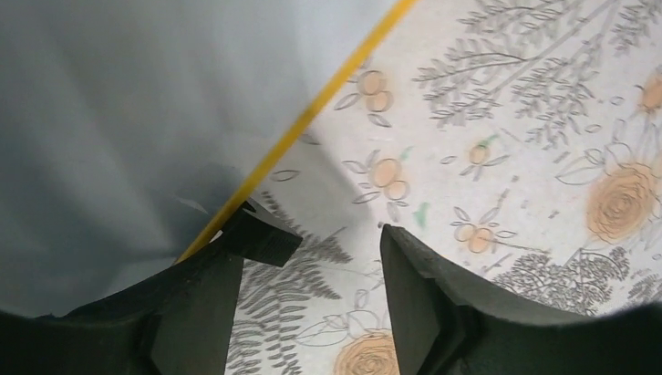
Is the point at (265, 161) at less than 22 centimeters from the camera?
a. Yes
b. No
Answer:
a
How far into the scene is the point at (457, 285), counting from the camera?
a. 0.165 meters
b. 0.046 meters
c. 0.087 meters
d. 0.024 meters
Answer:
c
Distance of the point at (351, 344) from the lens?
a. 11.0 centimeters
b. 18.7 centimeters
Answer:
b
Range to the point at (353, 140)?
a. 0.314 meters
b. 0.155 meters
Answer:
b
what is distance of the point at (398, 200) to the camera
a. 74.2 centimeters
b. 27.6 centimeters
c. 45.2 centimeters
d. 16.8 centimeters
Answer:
d
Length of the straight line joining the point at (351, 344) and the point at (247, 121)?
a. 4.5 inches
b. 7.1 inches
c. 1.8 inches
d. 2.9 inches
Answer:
a
